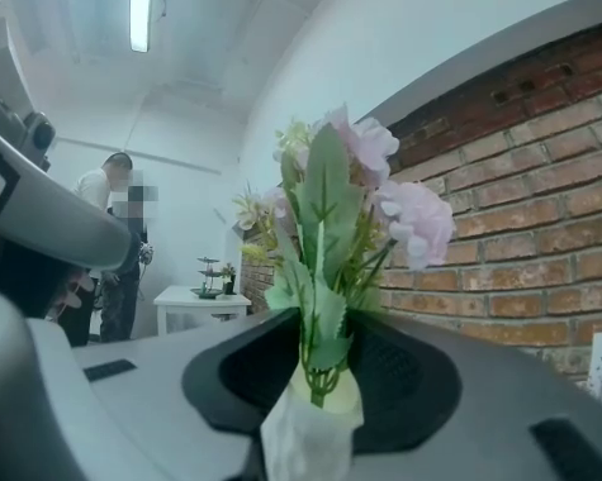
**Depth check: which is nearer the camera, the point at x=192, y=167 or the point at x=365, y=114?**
The point at x=365, y=114

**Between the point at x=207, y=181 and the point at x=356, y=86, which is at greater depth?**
The point at x=207, y=181

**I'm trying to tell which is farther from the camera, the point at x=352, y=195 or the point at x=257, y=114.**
The point at x=257, y=114

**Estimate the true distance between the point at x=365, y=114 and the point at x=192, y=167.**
232.2 cm

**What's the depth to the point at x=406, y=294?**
46.5 cm

